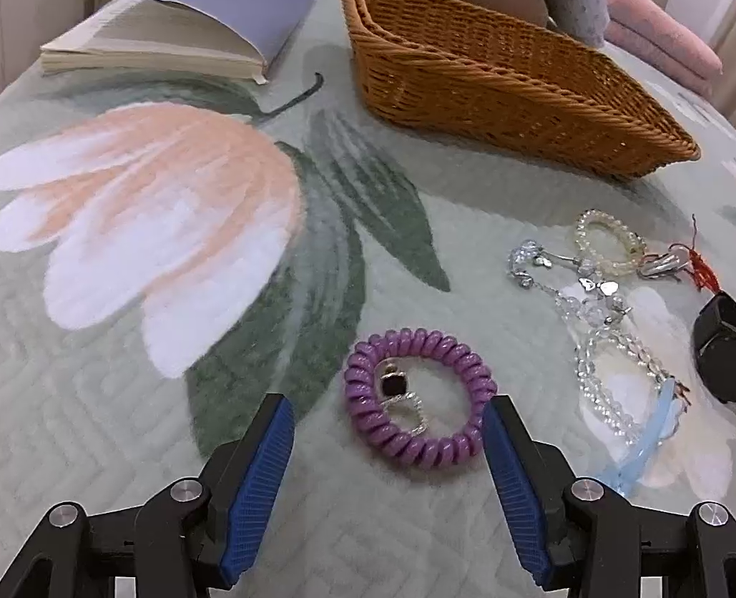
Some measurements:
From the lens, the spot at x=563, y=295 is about 20.2 cm away.
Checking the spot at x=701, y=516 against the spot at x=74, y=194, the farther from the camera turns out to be the spot at x=74, y=194.
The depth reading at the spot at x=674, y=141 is 24.9 cm.
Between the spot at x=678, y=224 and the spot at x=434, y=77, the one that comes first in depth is the spot at x=434, y=77.
